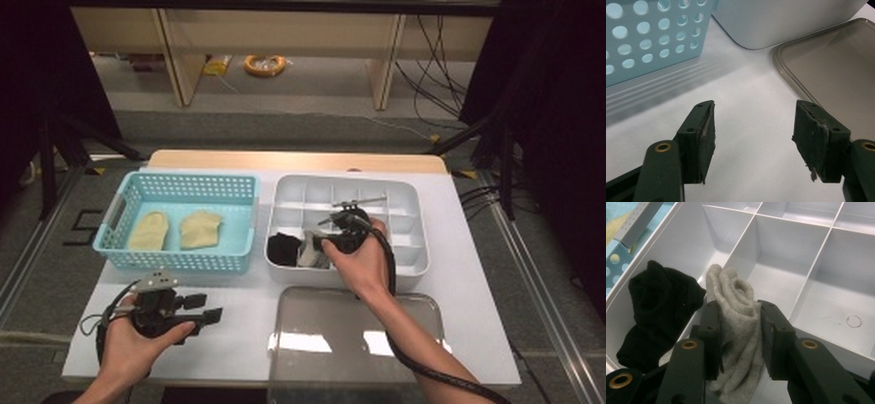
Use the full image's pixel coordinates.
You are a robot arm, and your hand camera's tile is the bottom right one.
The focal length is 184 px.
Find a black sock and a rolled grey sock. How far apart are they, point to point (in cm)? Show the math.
Black sock: at (657, 307), depth ~ 11.7 cm
Rolled grey sock: at (735, 299), depth ~ 9.9 cm
Offset in the image plane ~ 4.9 cm
Depth offset = 11.7 - 9.9 = 1.8 cm
Distance = sqrt(offset in the image plane**2 + depth offset**2) = sqrt(4.9**2 + 1.8**2) = 5.2 cm
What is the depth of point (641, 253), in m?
0.147
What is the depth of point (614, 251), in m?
0.157
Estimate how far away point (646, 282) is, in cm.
13.1
